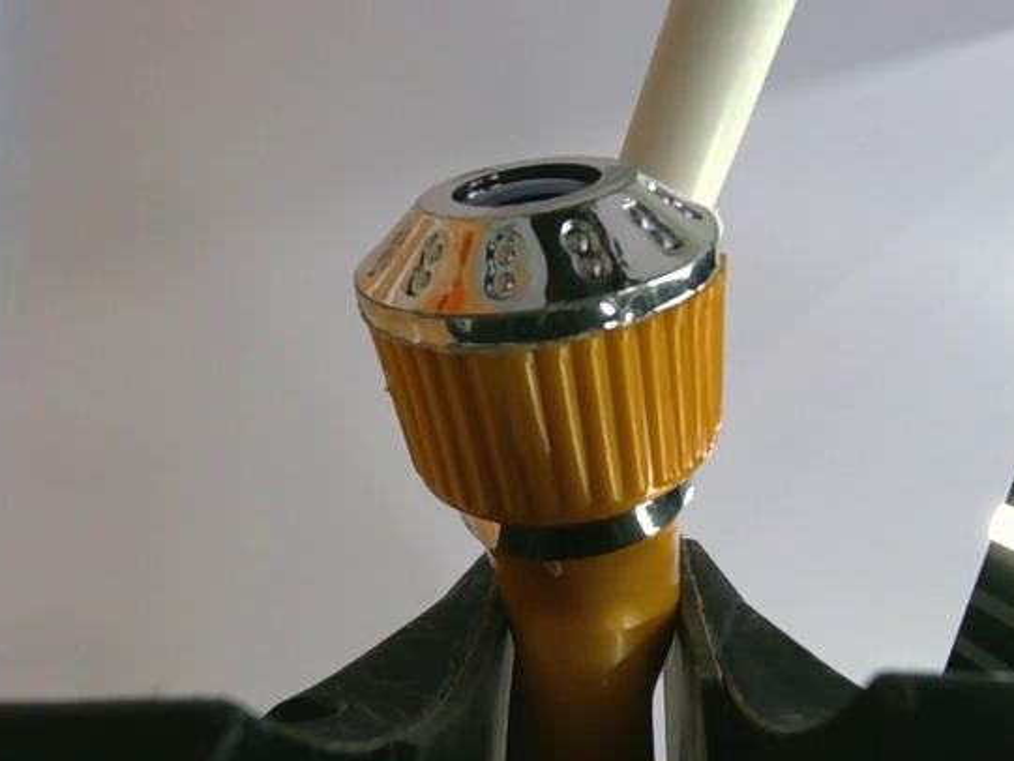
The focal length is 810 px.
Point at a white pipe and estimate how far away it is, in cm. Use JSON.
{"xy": [718, 42], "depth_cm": 17.1}
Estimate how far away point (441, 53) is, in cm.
62.4
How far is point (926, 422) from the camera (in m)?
0.774
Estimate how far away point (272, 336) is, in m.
0.646
